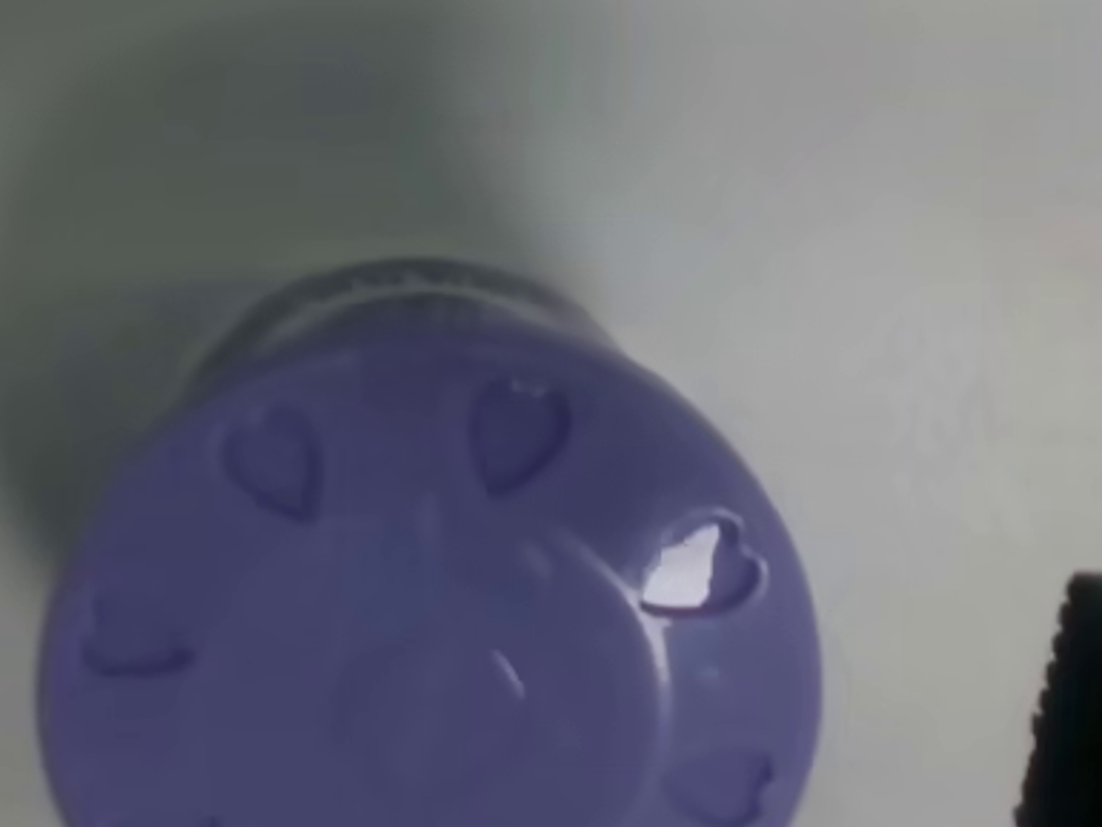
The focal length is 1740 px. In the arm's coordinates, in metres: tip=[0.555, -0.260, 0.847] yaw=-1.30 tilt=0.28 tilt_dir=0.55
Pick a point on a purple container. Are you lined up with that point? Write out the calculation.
Purple container: pixel (436, 648)
Where the gripper would land: (369, 556)
Error right in the picture ≈ 0.006 m
Error up in the picture ≈ -0.009 m
Picture right, in the arm's axes = (cos(yaw), sin(yaw)) = (cos(-1.30), sin(-1.30)) = (0.267, -0.964)
Picture up, in the arm's axes = (-sin(yaw), cos(yaw)) = (0.964, 0.267)
Move = error right · picture right + error up · picture up = 0.006 · (0.267, -0.964) + (-0.009) · (0.964, 0.267) = (-0.007, -0.008) m
Target = tip + move = (0.555, -0.260) + (-0.007, -0.008) = (0.548, -0.268) m
Length of the move = √((-0.007)² + (-0.008)²) = 0.011 m
Lined up (within 0.02 m)? 0.011 < 0.02, so yes
